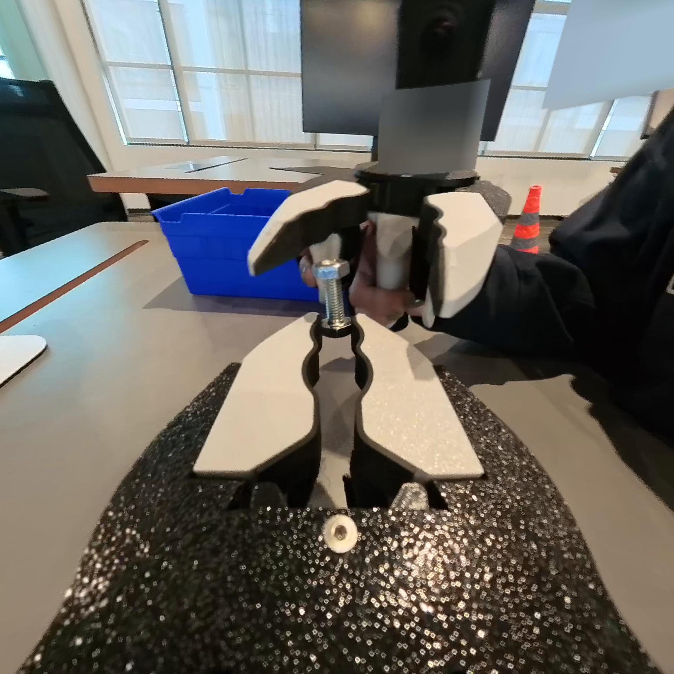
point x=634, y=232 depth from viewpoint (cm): 22.8
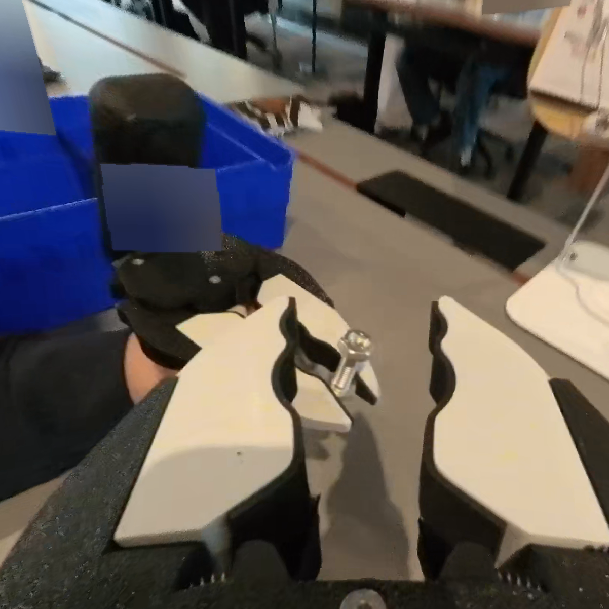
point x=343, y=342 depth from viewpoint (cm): 16.7
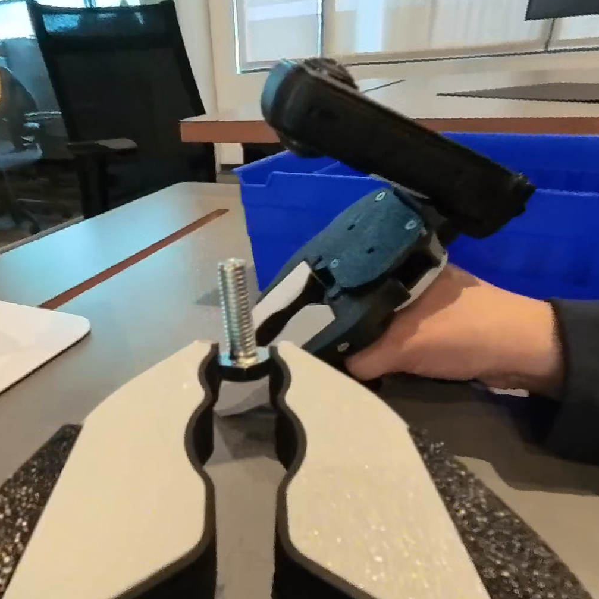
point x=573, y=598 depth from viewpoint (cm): 6.4
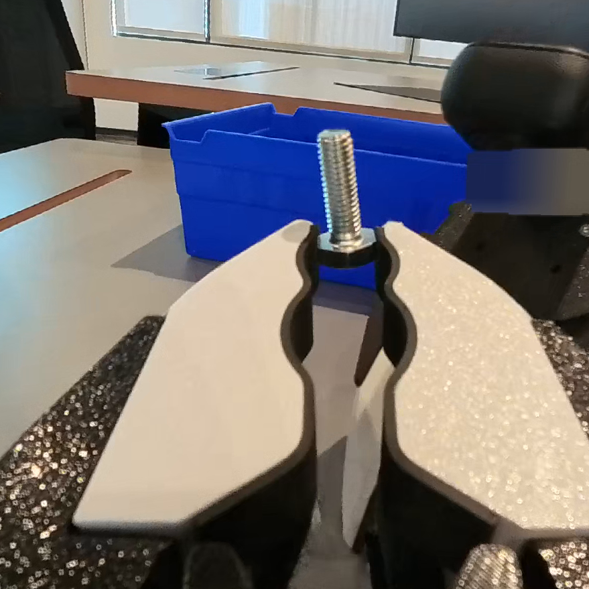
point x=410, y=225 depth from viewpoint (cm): 36.8
